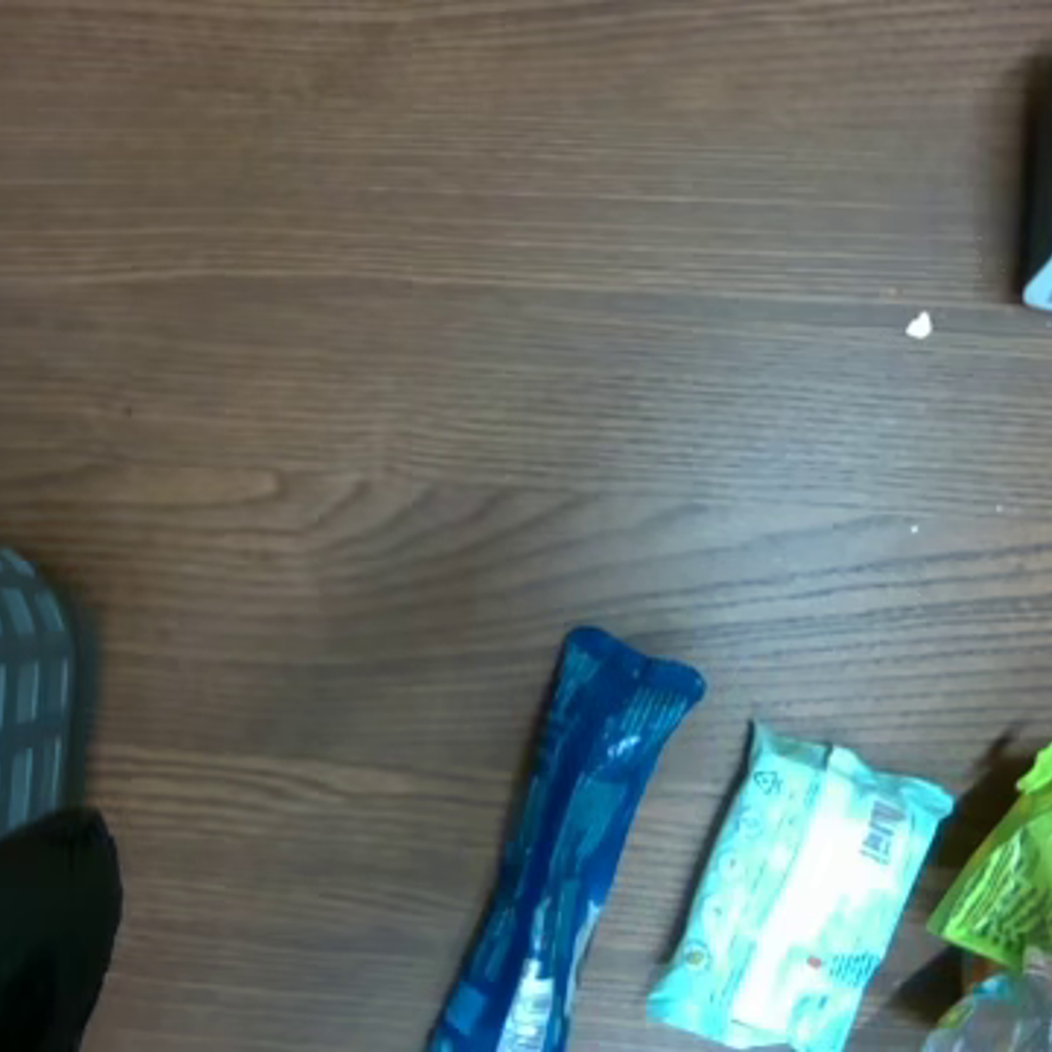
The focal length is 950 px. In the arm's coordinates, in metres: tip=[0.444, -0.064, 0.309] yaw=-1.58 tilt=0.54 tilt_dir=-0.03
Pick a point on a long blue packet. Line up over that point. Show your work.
Long blue packet: at (629, 696)
Where the gripper would land: (590, 674)
Error right in the image ≈ 0.015 m
Error up in the image ≈ -0.008 m
Image right, in the arm's axes = (cos(yaw), sin(yaw)) = (cos(-1.58), sin(-1.58)) = (-0.009, -1.000)
Image up, in the arm's axes = (-sin(yaw), cos(yaw)) = (1.000, -0.009)
Move = error right × image right + error up × image up = 0.015 × (-0.009, -1.000) + (-0.008) × (1.000, -0.009) = (-0.008, -0.015) m
Goal = tip + move = (0.444, -0.064) + (-0.008, -0.015) = (0.436, -0.079) m
Length of the move = √((-0.008)² + (-0.015)²) = 0.017 m
Already lined up (within 0.02 m)? 0.017 < 0.02, so yes
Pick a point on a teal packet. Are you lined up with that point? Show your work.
Teal packet: at (828, 828)
Where the gripper would land: (590, 674)
Error right in the image ≈ 0.094 m
Error up in the image ≈ -0.059 m
Image right, in the arm's axes = (cos(yaw), sin(yaw)) = (cos(-1.58), sin(-1.58)) = (-0.009, -1.000)
Image up, in the arm's axes = (-sin(yaw), cos(yaw)) = (1.000, -0.009)
Move = error right × image right + error up × image up = 0.094 × (-0.009, -1.000) + (-0.059) × (1.000, -0.009) = (-0.060, -0.093) m
Goal = tip + move = (0.444, -0.064) + (-0.060, -0.093) = (0.384, -0.157) m
Length of the move = √((-0.060)² + (-0.093)²) = 0.111 m
Lined up (within 0.02 m)? 0.111 ≥ 0.02, so no
